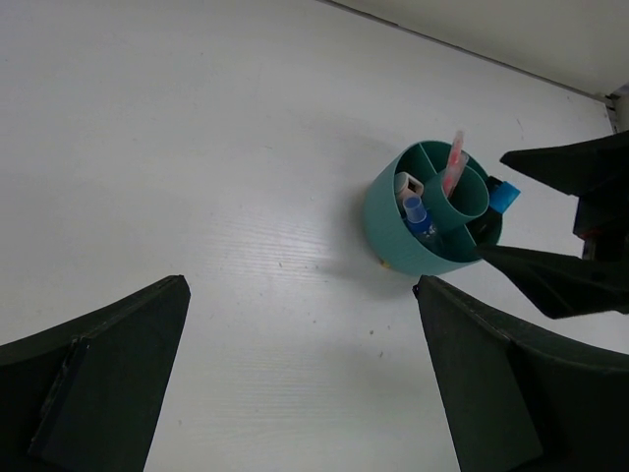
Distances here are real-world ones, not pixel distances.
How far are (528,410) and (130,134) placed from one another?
44.4 centimetres

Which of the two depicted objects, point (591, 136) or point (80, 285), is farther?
point (591, 136)

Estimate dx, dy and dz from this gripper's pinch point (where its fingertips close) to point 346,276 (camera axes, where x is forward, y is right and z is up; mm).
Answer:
(305, 40, -25)

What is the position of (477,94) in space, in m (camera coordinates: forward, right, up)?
(0.644, 0.270, 0.248)

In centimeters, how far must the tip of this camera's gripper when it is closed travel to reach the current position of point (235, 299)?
26.7

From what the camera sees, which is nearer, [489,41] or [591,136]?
[489,41]

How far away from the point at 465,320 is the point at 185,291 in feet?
0.335

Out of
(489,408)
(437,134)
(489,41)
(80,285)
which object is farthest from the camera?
(489,41)

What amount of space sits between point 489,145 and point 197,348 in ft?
1.746

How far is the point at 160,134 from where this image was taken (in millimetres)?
425

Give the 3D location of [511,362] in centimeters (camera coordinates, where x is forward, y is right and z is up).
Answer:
(7.9, 4.0, -2.5)

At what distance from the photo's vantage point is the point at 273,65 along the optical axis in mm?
510

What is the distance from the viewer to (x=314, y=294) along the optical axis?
434 millimetres

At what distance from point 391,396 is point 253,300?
190 millimetres

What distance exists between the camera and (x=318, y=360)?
16.26 inches

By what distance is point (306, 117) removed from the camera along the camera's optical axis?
503 millimetres

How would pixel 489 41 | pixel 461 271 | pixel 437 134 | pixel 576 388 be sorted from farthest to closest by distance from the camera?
pixel 489 41 → pixel 437 134 → pixel 461 271 → pixel 576 388

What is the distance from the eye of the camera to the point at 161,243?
39.1 cm

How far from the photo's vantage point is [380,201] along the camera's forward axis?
41.3cm

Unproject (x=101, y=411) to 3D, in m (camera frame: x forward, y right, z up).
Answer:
(0.091, -0.052, -0.041)

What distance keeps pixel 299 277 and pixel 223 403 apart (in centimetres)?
15.0

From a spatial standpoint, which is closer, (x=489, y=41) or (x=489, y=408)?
(x=489, y=408)

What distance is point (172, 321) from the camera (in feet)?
0.439

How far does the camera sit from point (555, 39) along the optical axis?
67.1 centimetres

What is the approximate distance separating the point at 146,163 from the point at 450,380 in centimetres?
39.0

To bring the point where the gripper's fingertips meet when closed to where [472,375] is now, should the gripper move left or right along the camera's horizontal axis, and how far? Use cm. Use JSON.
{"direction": "right", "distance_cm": 4.6}

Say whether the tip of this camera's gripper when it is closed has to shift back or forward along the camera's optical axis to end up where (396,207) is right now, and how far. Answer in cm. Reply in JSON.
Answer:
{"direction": "forward", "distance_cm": 24.6}
